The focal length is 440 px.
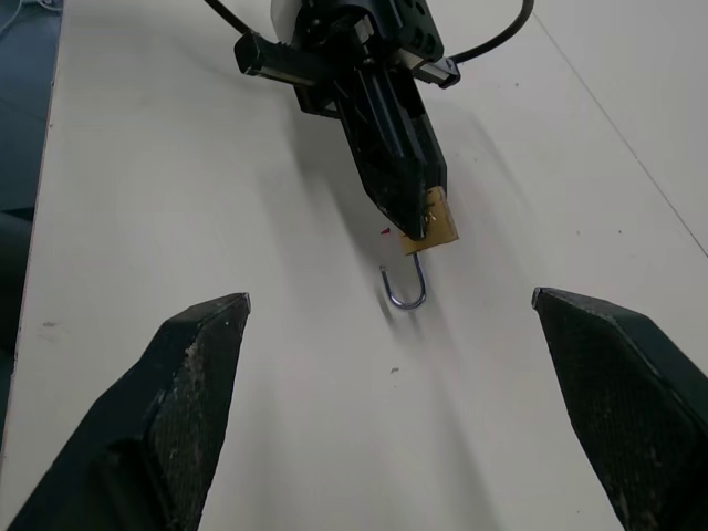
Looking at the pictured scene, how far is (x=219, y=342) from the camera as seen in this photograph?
3.27 inches

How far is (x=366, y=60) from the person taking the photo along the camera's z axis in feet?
0.593

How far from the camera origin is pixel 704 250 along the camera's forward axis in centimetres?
29.8

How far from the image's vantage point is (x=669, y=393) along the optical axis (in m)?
0.061

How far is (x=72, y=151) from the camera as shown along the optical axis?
215 mm

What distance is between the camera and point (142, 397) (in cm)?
6.2

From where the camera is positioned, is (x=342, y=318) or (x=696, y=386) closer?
(x=696, y=386)

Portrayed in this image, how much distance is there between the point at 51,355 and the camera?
0.171 m

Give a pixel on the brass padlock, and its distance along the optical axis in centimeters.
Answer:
(431,227), 19.0 centimeters

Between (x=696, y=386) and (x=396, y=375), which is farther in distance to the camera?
(x=396, y=375)

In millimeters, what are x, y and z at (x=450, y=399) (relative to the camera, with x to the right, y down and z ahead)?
(47, 62, 200)

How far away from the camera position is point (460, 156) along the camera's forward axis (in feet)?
0.922

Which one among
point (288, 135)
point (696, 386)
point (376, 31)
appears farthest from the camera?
point (288, 135)

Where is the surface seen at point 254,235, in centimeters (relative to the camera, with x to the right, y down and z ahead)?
(-4.7, -1.5, 22.0)

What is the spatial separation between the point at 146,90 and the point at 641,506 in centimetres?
27.2

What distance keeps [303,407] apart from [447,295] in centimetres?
9.2

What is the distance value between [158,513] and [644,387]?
74 millimetres

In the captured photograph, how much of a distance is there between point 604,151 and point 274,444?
0.312 meters
